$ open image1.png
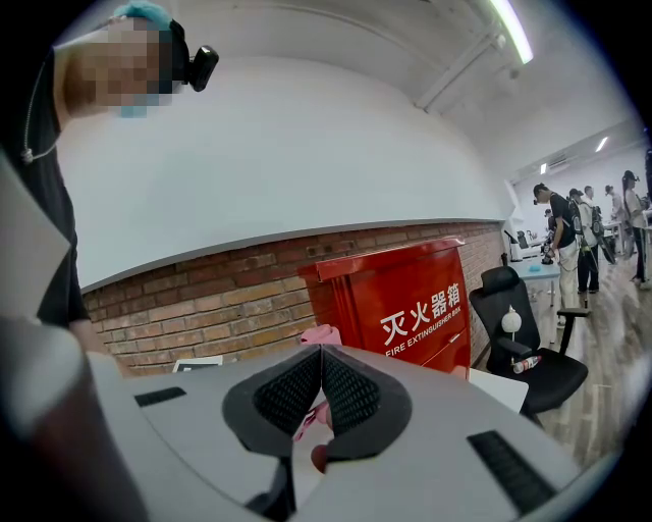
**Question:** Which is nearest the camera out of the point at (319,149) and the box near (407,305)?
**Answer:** The box near (407,305).

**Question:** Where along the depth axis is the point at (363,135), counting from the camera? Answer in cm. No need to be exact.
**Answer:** 66 centimetres.

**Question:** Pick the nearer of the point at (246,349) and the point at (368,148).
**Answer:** The point at (246,349).

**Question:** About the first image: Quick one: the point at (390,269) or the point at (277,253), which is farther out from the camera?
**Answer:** The point at (277,253).

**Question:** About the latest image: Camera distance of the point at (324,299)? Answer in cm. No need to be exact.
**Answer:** 24 centimetres.

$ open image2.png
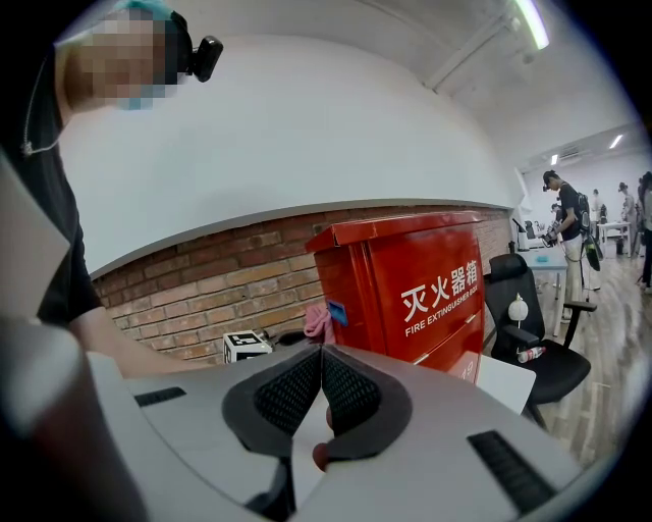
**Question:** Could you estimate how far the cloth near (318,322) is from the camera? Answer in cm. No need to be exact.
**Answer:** 30 centimetres.

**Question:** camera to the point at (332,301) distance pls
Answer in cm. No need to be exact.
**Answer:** 27 centimetres.

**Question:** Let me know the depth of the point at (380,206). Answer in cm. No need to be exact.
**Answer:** 63 centimetres.

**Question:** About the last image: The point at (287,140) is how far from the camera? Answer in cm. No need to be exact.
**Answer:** 44 centimetres.

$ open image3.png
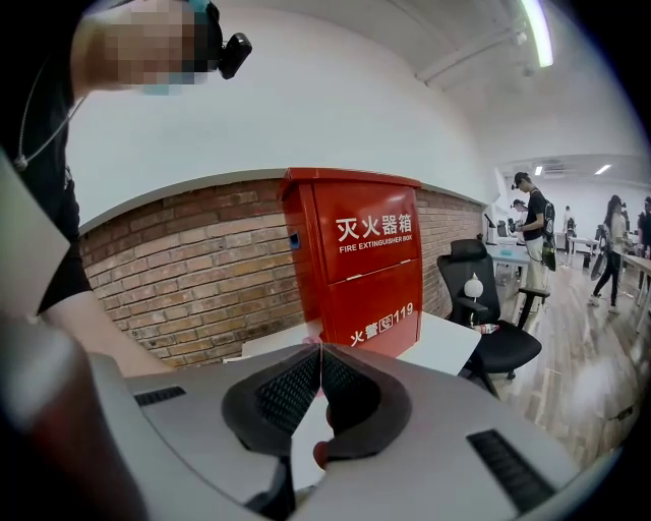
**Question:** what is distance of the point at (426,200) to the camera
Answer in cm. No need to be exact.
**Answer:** 109 centimetres.

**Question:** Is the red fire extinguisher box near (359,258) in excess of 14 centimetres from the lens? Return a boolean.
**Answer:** True

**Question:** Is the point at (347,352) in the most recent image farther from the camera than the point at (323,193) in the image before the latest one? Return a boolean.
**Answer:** False

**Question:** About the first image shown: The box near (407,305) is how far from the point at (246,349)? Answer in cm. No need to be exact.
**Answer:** 58 centimetres.

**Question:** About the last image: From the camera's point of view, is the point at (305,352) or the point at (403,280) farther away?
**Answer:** The point at (403,280).

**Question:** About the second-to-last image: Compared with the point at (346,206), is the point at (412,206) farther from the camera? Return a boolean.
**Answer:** True

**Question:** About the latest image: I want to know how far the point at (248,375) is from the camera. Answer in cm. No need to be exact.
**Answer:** 6 centimetres.

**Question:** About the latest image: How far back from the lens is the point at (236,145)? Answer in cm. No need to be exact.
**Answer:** 41 centimetres.

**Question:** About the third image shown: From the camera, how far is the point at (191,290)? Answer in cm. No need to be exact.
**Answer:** 52 centimetres.

